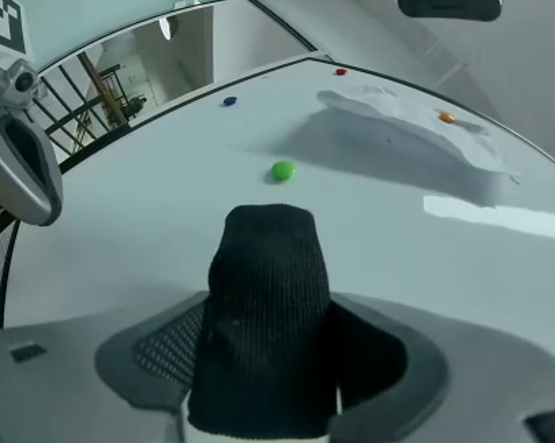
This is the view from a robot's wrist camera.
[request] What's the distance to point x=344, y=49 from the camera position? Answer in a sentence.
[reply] Point x=344, y=49 is at a depth of 109.9 centimeters.
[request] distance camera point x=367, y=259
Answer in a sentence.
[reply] From the viewpoint of this photo, point x=367, y=259 is 17.8 centimeters away.
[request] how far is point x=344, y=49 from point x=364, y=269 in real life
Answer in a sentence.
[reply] A string stretched from point x=364, y=269 to point x=344, y=49 would measure 157.0 centimeters.
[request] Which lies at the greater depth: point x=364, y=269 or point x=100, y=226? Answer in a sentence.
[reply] Measured from the camera, the farther of point x=364, y=269 and point x=100, y=226 is point x=100, y=226.
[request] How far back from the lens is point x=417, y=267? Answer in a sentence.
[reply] The camera's distance to point x=417, y=267 comes out to 16.8 centimeters.
